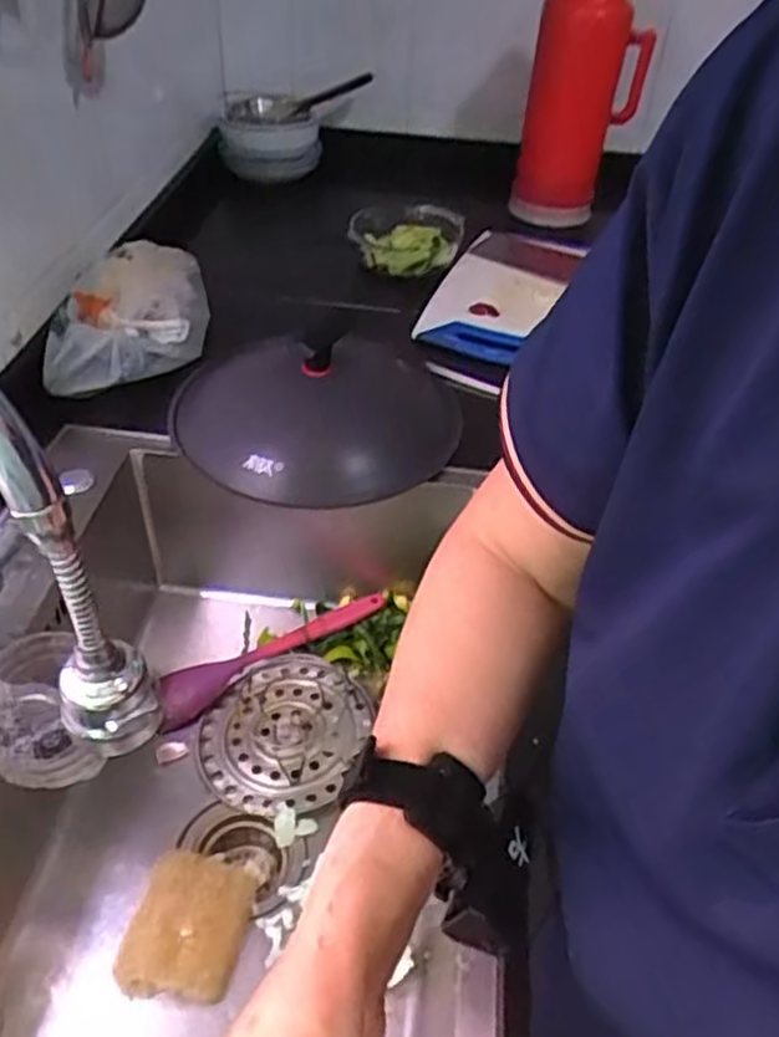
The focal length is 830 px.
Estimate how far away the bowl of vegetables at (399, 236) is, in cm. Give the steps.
Edges: (347, 235), (463, 235)
Actual size ≈ 15.5 cm
Size in the image = 463 − 347 = 116 px
Distance from the camera = focal length × actual size ÷ size in the image = 830 × 15.5 ÷ 116 = 110.9 cm
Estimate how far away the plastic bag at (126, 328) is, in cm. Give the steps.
Edges: (50, 322), (209, 322)
Actual size ≈ 16.9 cm
Size in the image = 209 − 50 = 159 px
Distance from the camera = focal length × actual size ÷ size in the image = 830 × 16.9 ÷ 159 = 88.2 cm
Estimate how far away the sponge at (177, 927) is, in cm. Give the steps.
Edges: (190, 851), (150, 998)
Actual size ≈ 12.0 cm
Size in the image = √((190 − 150)² + (998 − 851)²) = 152 px
Distance from the camera = focal length × actual size ÷ size in the image = 830 × 12.0 ÷ 152 = 65.5 cm
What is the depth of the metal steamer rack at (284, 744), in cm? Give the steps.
Edges: (195, 733), (370, 733)
Actual size ≈ 17.0 cm
Size in the image = 370 − 195 = 175 px
Distance from the camera = focal length × actual size ÷ size in the image = 830 × 17.0 ÷ 175 = 80.6 cm
